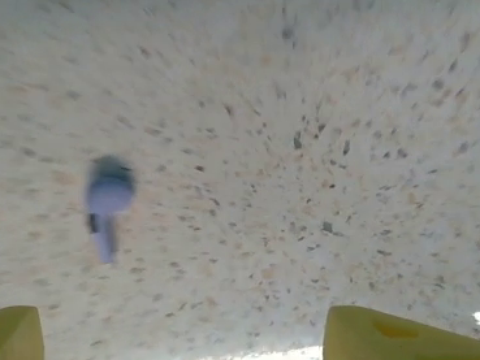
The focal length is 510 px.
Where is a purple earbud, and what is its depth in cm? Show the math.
Location: (106, 203)
Edges: (110, 156), (110, 261)
Size in the image = 261 - 156 = 105 px
Actual size: about 3.9 cm
Distance from the camera = focal length * actual size / size in the image = 510 * 3.9 / 105 = 18.9 cm
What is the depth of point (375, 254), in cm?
17.5
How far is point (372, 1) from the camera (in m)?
0.163
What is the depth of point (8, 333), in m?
0.078
